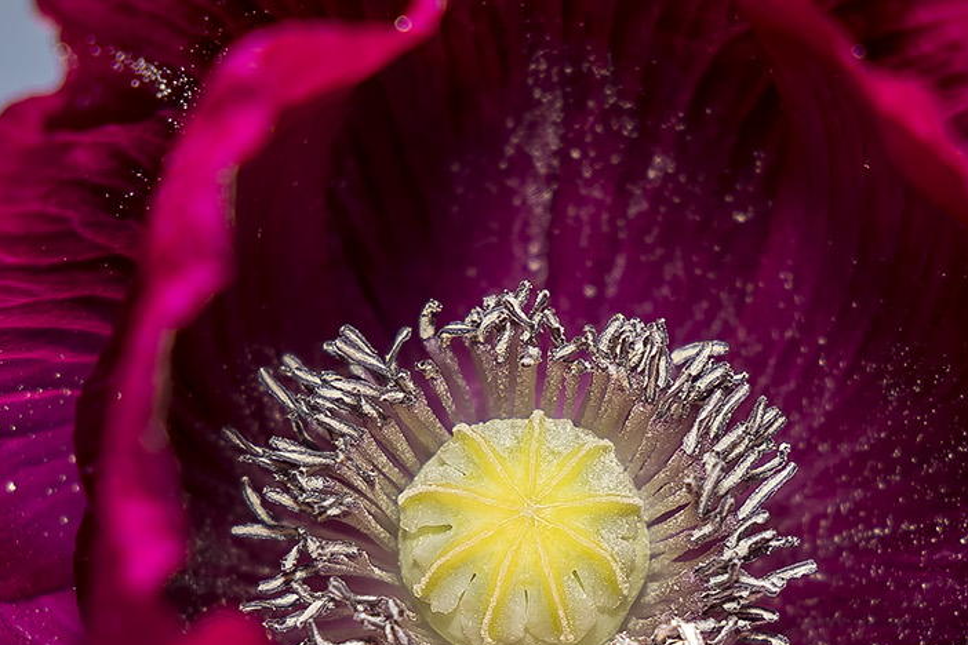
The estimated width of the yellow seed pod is 1.7 cm.
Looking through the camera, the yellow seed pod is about 22.1 cm away.
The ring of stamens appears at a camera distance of 22.5 cm.
